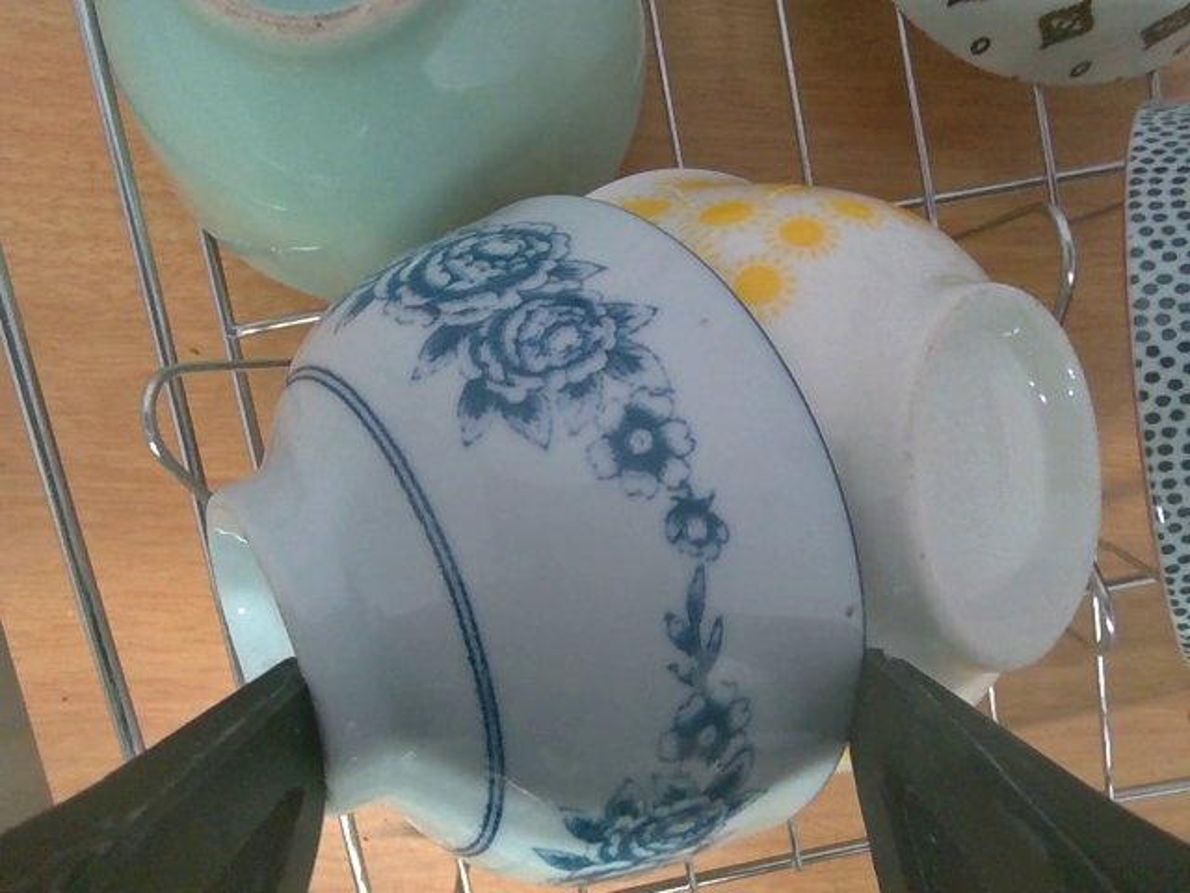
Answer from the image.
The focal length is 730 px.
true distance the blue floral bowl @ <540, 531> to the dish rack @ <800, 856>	20.1 cm
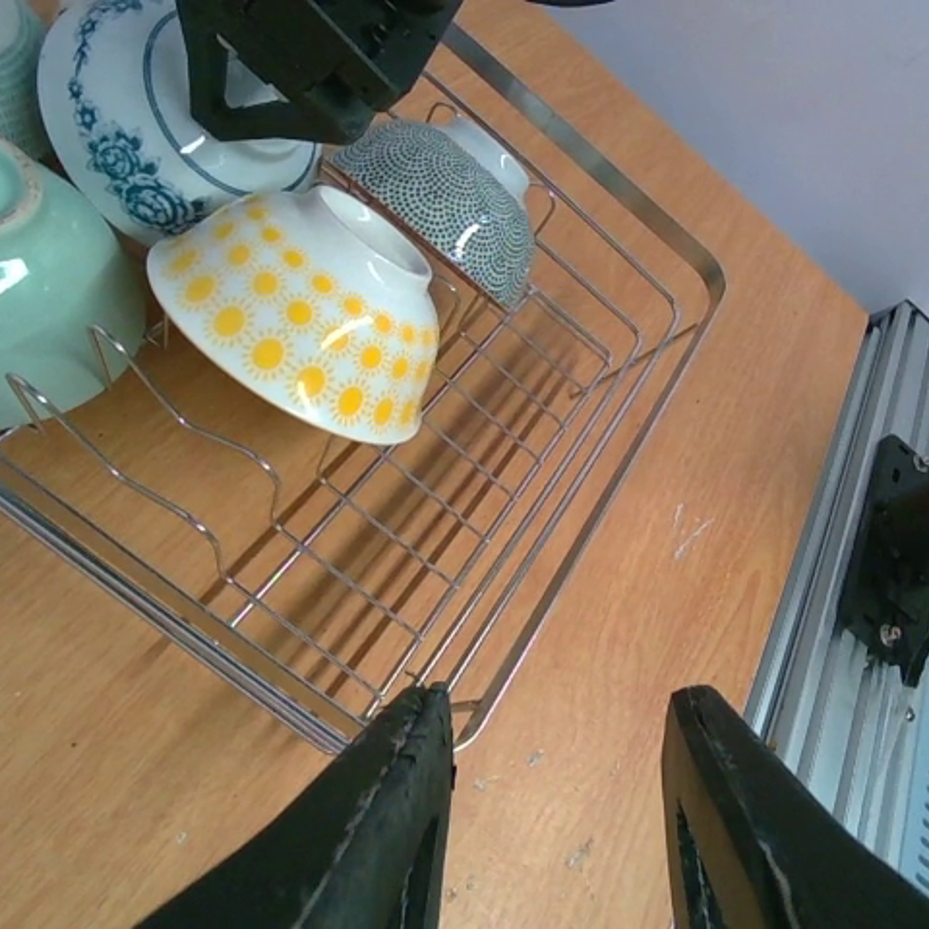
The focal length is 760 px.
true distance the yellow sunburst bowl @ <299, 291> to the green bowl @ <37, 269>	8.9 cm
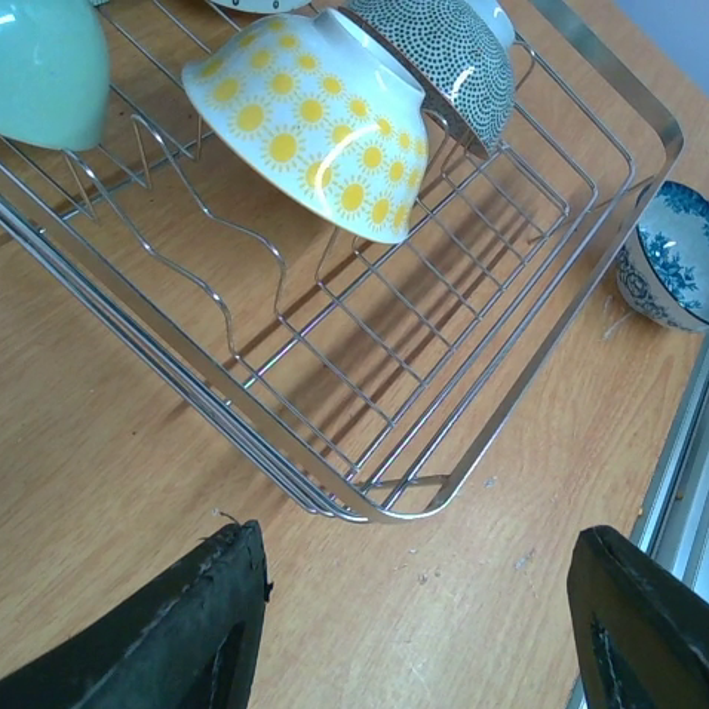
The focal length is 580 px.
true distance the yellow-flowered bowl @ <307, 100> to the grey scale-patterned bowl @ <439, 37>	10.0 cm
